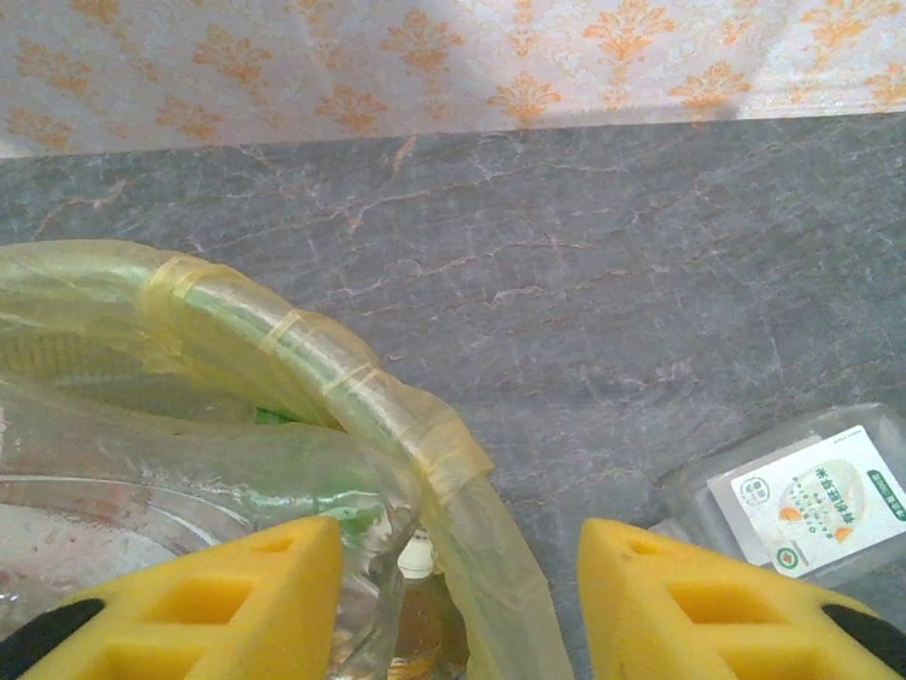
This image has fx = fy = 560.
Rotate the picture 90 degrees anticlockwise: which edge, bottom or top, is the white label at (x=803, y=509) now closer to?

top

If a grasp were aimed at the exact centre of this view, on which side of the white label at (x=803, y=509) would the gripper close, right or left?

left

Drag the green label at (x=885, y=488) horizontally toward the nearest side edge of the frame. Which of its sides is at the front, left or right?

right

